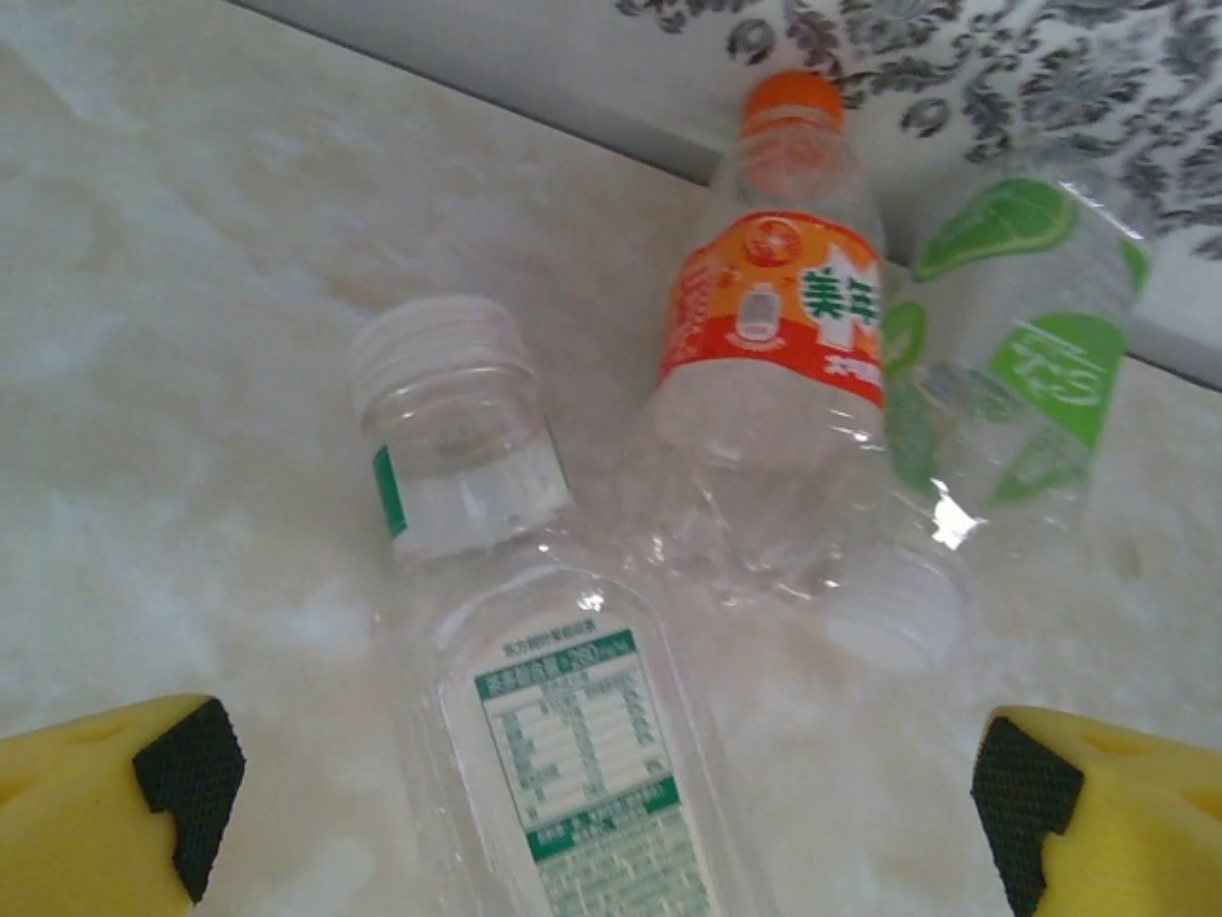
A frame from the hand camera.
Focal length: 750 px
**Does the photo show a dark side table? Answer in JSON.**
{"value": false}

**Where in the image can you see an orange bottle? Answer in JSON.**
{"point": [774, 316]}

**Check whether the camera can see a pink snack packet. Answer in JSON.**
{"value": false}

